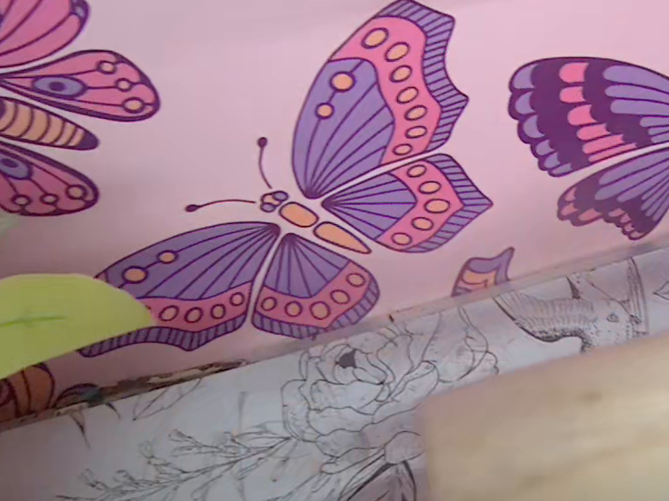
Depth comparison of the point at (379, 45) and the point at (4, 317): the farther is the point at (379, 45).
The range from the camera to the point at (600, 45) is 37.7 centimeters.
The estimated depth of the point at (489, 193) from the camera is 44.0 centimeters.
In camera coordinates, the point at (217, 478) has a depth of 41.5 centimeters.
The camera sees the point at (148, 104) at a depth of 40.2 centimeters.
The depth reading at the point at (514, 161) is 42.5 centimeters.
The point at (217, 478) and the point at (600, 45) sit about 34.6 centimeters from each other.
